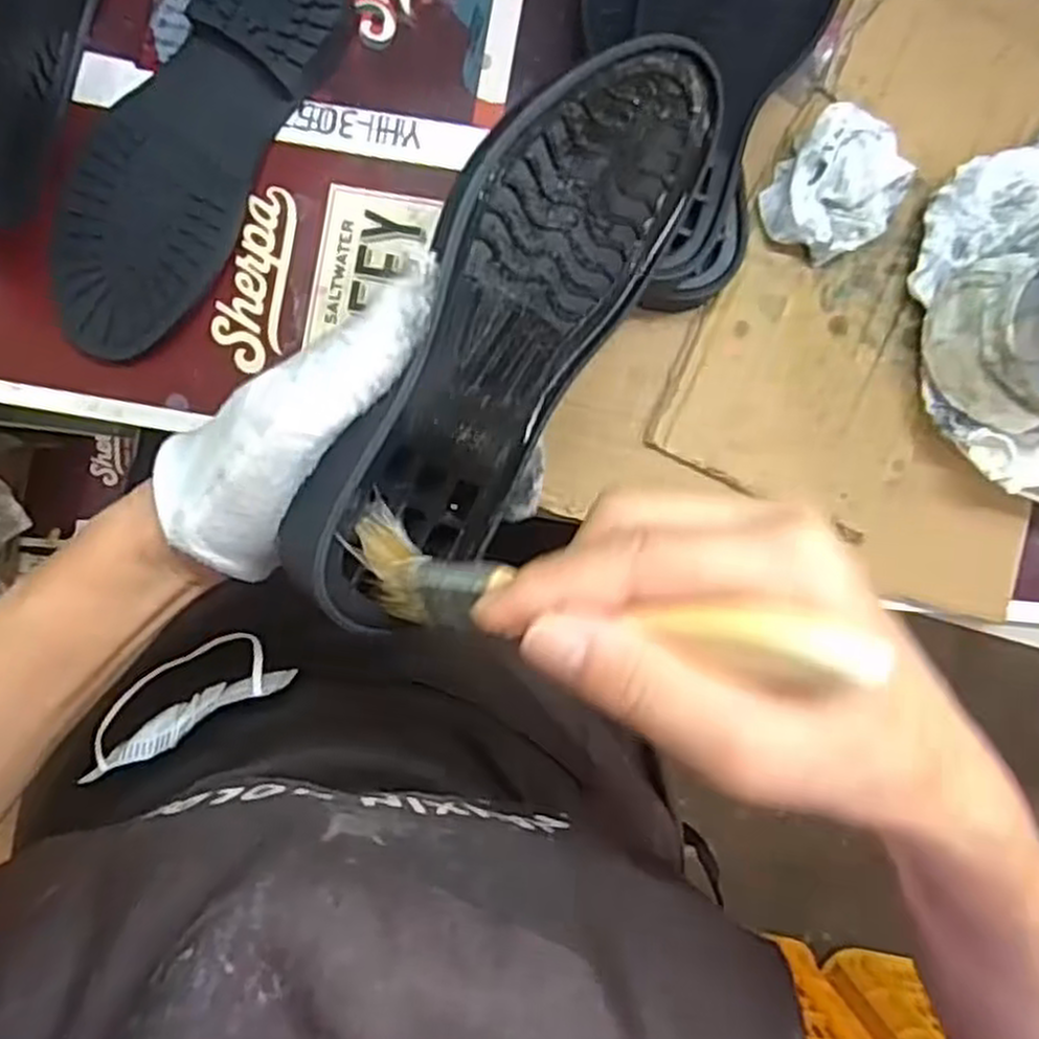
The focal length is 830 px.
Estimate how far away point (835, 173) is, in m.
0.368
